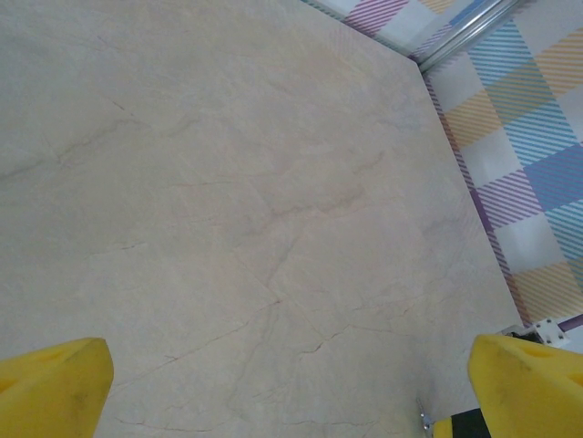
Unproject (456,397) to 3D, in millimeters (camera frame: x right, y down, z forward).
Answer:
(192, 199, 398)

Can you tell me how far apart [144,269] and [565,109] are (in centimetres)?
70.6

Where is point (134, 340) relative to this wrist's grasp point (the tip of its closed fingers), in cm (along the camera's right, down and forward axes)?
(-9.5, 4.0, 12.9)

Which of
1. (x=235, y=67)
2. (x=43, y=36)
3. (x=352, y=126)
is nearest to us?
(x=43, y=36)

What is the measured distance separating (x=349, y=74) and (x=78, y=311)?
471 mm

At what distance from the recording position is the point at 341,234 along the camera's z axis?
0.38 m

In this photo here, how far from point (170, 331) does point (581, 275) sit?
2.156 ft

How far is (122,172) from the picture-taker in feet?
0.85

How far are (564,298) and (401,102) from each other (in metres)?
0.43

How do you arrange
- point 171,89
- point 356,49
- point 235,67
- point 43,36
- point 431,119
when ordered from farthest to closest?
point 431,119 > point 356,49 > point 235,67 > point 171,89 > point 43,36

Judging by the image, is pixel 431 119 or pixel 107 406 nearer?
pixel 107 406

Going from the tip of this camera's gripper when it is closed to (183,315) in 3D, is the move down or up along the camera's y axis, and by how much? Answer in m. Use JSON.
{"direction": "down", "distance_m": 0.030}

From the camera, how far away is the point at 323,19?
21.47 inches

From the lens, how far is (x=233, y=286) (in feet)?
0.91

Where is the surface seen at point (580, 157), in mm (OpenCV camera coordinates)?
(484, -103, 582)

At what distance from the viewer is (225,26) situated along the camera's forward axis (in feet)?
1.29

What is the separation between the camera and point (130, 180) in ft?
0.85

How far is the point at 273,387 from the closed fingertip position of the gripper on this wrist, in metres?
0.20

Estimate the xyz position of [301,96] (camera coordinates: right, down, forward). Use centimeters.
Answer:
(1.9, -14.9, 43.1)

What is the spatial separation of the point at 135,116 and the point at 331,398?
27.8 centimetres

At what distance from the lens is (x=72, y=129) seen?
0.25 metres

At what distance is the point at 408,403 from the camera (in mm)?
348

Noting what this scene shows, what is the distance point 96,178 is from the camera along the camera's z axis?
24.4 centimetres

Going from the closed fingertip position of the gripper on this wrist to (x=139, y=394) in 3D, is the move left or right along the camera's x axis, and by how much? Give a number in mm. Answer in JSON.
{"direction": "left", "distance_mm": 88}

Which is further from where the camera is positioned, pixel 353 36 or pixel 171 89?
pixel 353 36

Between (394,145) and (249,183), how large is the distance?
11.53 inches

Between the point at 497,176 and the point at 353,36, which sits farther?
the point at 497,176
